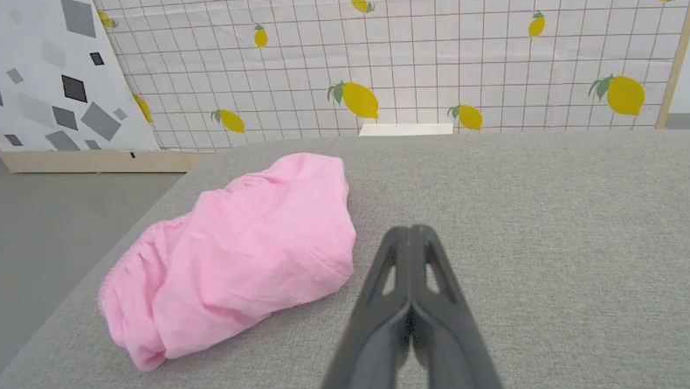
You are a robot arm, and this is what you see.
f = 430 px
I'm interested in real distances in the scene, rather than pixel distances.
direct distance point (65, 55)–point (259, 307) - 1.127 meters.
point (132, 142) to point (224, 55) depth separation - 0.210 meters.
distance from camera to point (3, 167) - 1.518 meters.
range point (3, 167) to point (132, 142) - 0.638 meters.
